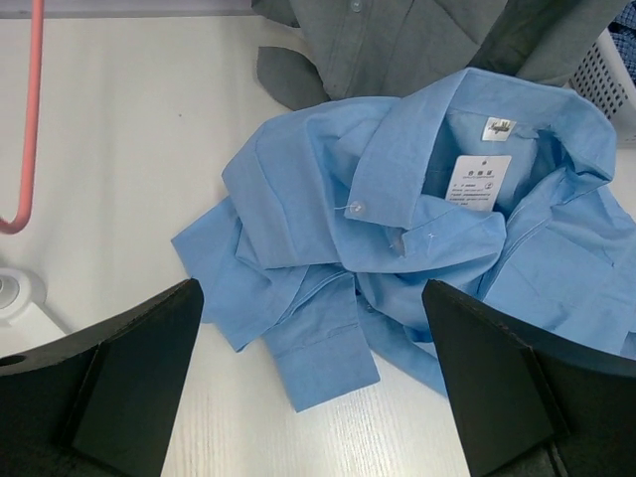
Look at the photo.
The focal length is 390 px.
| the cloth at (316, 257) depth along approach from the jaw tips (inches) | 5 |
